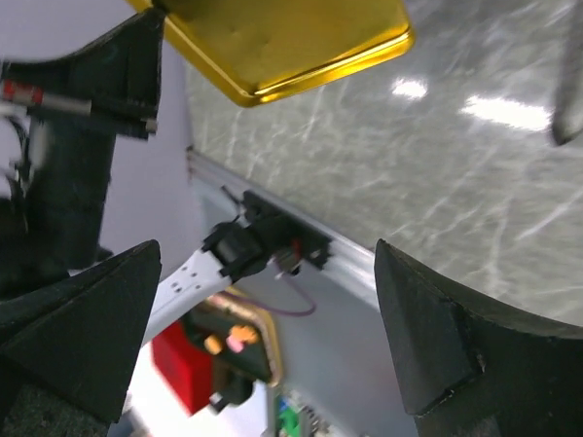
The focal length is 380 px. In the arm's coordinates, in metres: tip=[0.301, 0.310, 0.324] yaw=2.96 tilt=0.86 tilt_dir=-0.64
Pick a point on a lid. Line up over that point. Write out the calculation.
Lid: pixel (270, 35)
Going straight down, the gripper lands at: (531, 98)
Gap right in the picture ≈ -0.149 m
Gap up in the picture ≈ 0.052 m
Picture right, in the arm's axes = (cos(yaw), sin(yaw)) = (cos(2.96), sin(2.96)) = (-0.984, 0.181)
Picture up, in the arm's axes = (-sin(yaw), cos(yaw)) = (-0.181, -0.984)
Move = gap right * picture right + gap up * picture up = -0.149 * (-0.984, 0.181) + 0.052 * (-0.181, -0.984) = (0.137, -0.078) m
Goal = tip + move = (0.301, 0.310) + (0.137, -0.078) = (0.438, 0.232) m
Distance to move = sqrt(0.137^2 + (-0.078)^2) = 0.158 m
Lined up before the move (within 0.02 m)? 0.158 >= 0.02, so no
